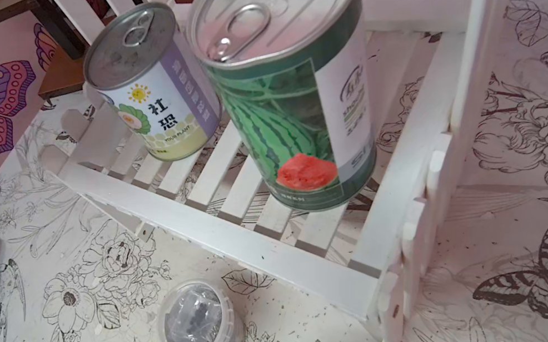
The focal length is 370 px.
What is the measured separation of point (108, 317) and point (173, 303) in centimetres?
14.0

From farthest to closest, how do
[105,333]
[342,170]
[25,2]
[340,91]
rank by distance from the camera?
[25,2], [105,333], [342,170], [340,91]

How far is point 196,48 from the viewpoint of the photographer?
6.62 inches

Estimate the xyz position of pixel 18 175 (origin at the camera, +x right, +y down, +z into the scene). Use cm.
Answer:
(-43.7, 0.5, 57.9)

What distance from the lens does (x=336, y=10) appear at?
0.504ft

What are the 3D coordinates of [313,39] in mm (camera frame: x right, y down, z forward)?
(13, -45, 150)

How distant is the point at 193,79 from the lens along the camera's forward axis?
27.2 centimetres

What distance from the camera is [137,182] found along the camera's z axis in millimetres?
304

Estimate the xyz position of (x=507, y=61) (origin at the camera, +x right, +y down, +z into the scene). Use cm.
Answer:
(21.8, -9.4, 42.4)

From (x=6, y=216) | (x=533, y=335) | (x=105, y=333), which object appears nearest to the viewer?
(x=533, y=335)

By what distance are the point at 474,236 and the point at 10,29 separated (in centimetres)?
78.2

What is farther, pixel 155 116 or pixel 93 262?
pixel 93 262

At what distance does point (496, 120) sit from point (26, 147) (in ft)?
2.211

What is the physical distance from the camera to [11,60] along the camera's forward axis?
66.3 cm

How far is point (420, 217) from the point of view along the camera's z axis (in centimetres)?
19.0

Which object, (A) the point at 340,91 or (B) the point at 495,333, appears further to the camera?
(B) the point at 495,333

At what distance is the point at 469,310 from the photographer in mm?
317

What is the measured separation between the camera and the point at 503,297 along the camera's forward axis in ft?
1.036

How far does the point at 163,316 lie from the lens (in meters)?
0.311

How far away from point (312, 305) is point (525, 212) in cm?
18.5

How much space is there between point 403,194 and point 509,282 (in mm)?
151

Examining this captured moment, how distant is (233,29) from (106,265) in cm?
36.5
